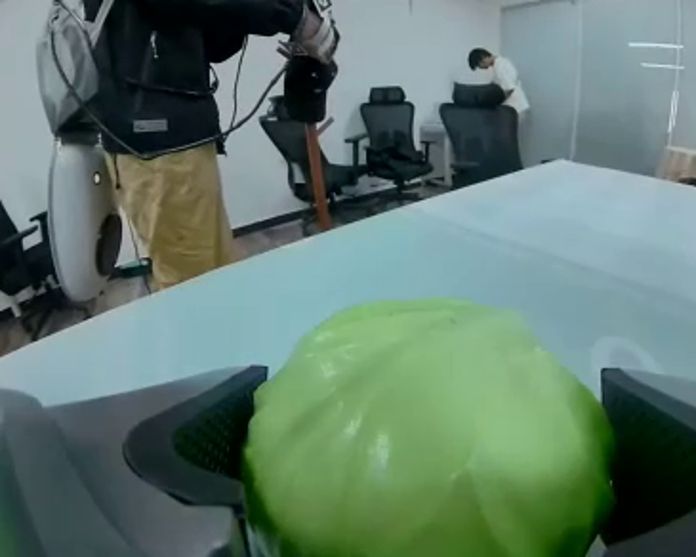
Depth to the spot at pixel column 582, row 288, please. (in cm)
15.3
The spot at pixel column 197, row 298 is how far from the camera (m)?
0.226
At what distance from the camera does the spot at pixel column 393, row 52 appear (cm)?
217.4
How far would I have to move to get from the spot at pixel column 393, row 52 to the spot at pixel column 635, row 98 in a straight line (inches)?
97.7
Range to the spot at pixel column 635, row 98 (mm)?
1454
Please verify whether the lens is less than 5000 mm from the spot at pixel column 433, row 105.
yep
